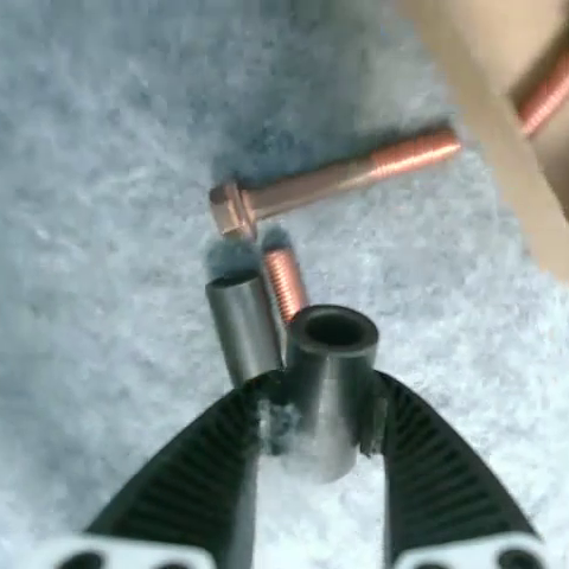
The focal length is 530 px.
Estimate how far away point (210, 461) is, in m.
0.094
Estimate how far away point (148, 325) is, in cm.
17.4
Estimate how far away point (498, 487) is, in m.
0.088
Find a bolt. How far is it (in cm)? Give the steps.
Position in the image: (238, 206)
Opposite edges: (214, 217), (444, 159)
Apparent span = sqrt((444 - 214)^2 + (217 - 159)^2) = 237 px
Actual span ≈ 7.0 cm
Depth = focal length * actual span / apparent span = 530 * 7.0 / 237 = 15.7 cm
